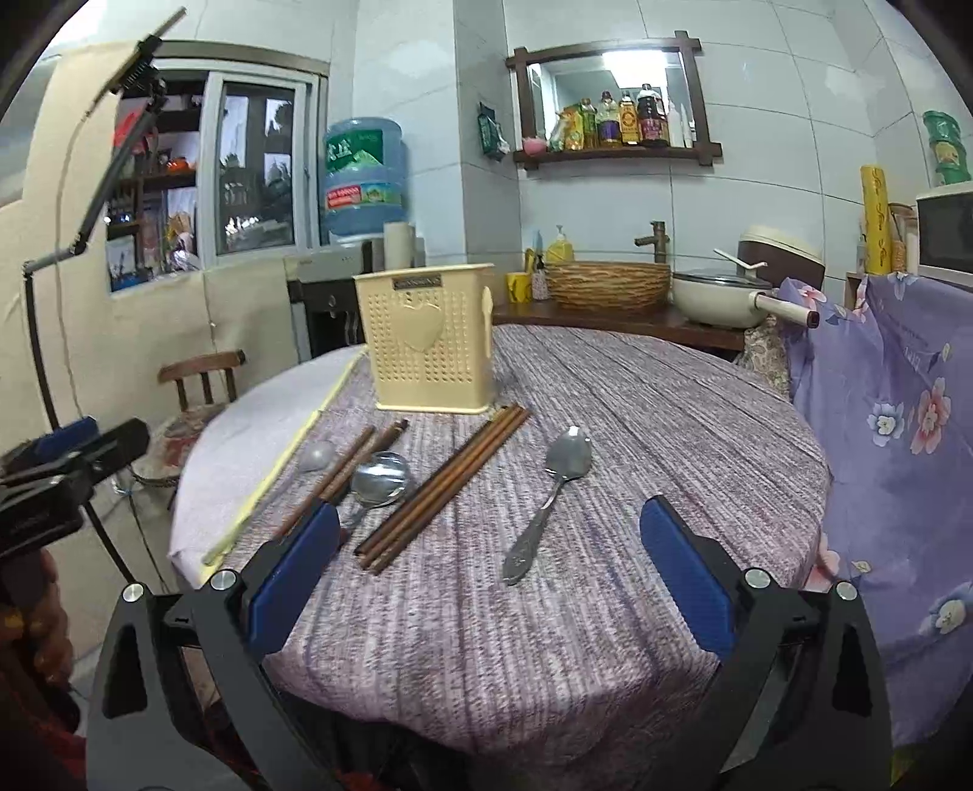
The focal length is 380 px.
Prompt: How wide is the cream utensil holder @ (427, 322) from the gripper's point of view? Use centimetres. Tell me briefly.
Response: Maybe 13.7cm.

Prompt: Tell which is farther away: the woven basket @ (579, 284) or the cream utensil holder @ (427, 322). Tell me briefly.
Response: The woven basket, it's more distant.

